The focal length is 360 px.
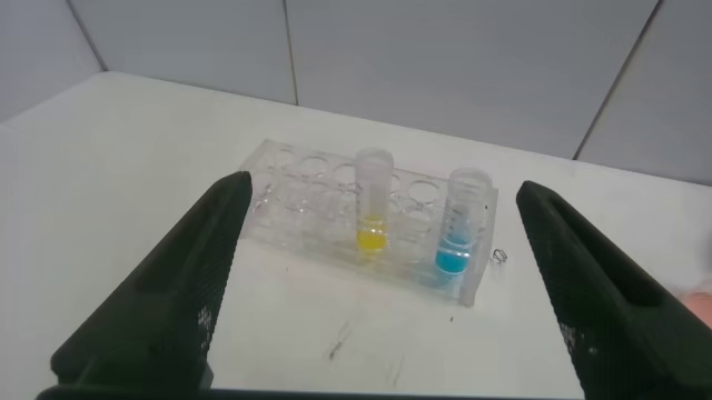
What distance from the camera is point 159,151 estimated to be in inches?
18.80

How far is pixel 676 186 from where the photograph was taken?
1.403ft

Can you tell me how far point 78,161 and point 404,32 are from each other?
0.446 m

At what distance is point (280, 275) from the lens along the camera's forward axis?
34.3 cm

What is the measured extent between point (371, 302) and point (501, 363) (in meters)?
0.115

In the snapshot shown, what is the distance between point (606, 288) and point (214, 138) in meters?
0.497

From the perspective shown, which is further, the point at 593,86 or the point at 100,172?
the point at 100,172

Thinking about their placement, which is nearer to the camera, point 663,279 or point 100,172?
point 663,279

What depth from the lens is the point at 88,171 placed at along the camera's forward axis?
452 mm

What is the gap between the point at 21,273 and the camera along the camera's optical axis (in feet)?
1.139

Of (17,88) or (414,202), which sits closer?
(414,202)

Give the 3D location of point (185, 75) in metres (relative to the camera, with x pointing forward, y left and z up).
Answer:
(0.588, 0.276, 0.211)

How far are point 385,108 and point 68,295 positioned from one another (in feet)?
1.359

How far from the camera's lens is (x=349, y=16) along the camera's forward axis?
43.4 centimetres

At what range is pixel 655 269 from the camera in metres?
0.347

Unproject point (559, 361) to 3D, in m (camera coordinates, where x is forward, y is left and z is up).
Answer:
(0.287, -0.165, -0.127)

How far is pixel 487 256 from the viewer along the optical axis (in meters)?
0.360

